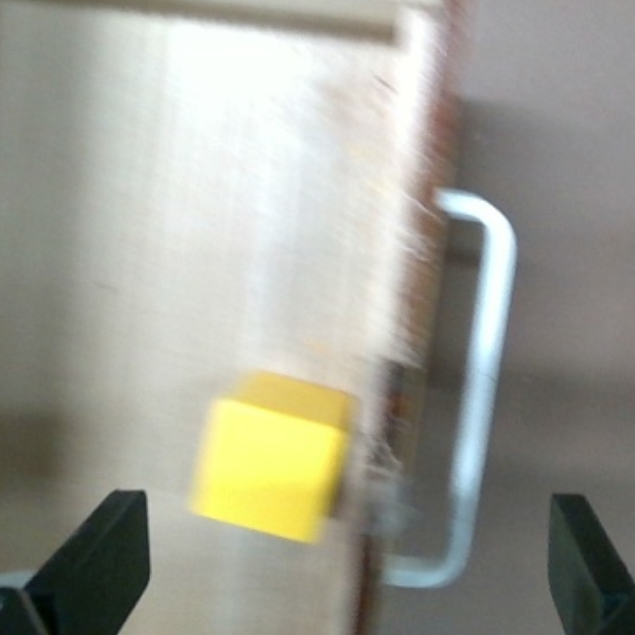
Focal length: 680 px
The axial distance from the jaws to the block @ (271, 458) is 3.5 in.
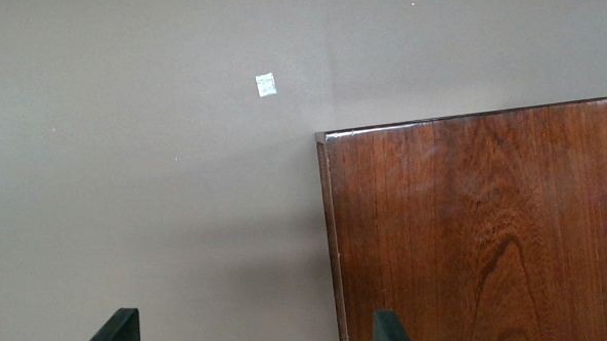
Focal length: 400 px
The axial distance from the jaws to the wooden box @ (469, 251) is 7.6 in.
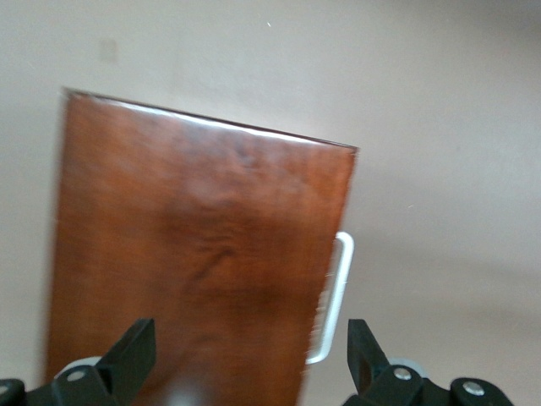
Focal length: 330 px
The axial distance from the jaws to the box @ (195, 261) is 5.5 in.
